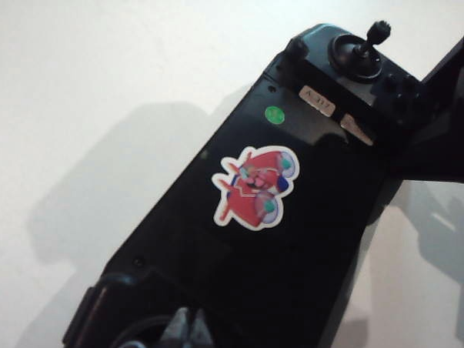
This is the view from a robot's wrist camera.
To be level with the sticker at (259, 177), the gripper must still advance 7 cm.
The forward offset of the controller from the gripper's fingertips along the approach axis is 5 cm.
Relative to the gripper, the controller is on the right.
